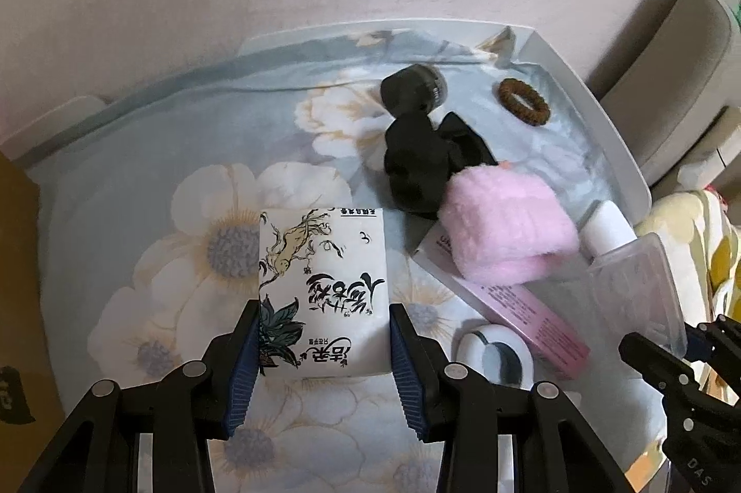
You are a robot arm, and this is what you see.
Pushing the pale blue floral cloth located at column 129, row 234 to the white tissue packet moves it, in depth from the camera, closer
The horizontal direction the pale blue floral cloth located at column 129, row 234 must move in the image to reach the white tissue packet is right.
